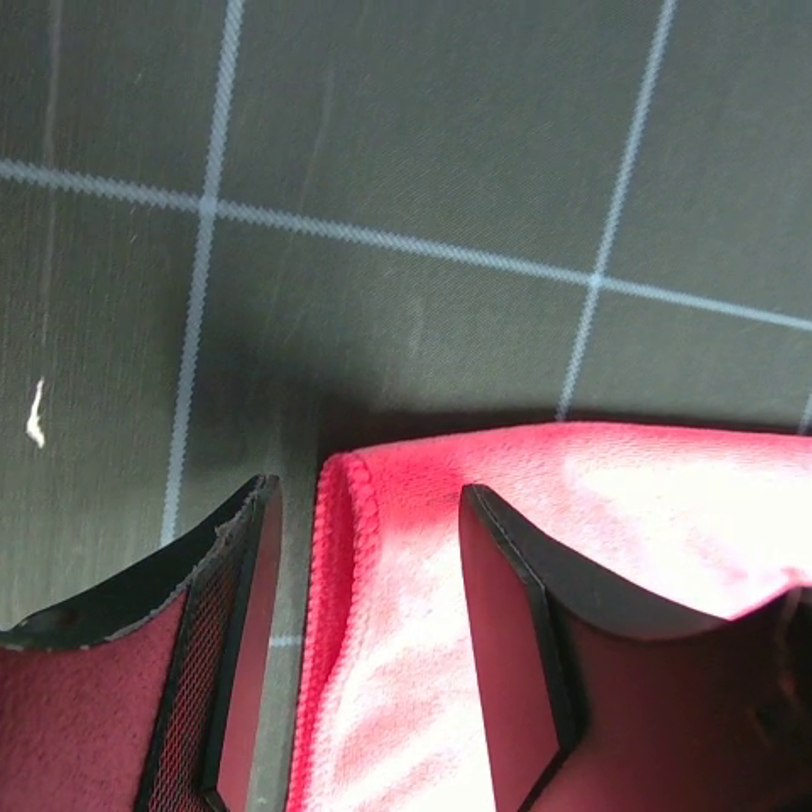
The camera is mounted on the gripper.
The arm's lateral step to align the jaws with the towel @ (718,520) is 10.9 centimeters to the right.
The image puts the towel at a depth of 20.8 centimeters.
